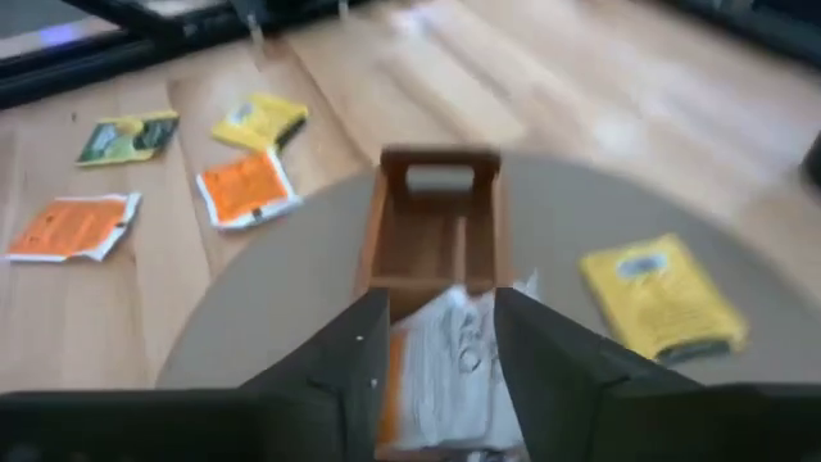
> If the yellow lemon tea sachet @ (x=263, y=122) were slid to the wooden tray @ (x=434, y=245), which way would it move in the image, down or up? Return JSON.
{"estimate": "down"}
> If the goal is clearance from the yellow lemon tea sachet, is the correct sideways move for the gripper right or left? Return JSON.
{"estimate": "right"}
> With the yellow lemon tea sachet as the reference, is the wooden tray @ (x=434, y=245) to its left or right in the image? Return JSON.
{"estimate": "right"}
